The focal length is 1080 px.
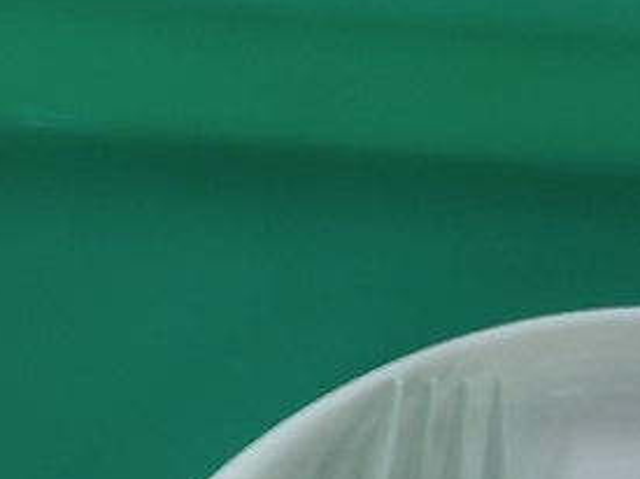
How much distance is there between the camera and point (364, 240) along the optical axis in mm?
176

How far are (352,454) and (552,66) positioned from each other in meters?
0.063

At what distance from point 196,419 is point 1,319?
35 millimetres

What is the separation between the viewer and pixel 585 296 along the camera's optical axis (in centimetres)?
17.6

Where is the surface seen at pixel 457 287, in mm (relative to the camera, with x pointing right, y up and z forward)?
(22, -8, 175)

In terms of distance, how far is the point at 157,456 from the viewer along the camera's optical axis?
0.169m

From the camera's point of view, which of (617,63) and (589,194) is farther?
(589,194)

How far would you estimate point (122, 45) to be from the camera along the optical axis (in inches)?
6.23

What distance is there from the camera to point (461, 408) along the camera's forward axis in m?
0.160

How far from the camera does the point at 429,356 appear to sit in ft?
0.520

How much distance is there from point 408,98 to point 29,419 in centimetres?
7.7

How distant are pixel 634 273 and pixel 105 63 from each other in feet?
0.292

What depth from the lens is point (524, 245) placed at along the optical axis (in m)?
0.177

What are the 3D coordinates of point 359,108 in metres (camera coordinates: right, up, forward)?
(0.006, 0.020, 0.169)

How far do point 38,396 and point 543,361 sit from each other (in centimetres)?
7.9

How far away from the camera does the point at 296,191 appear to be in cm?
17.6

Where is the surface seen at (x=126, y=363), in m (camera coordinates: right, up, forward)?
(-0.031, -0.020, 0.171)

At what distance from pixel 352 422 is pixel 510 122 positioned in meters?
0.053

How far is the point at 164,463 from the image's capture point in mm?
168
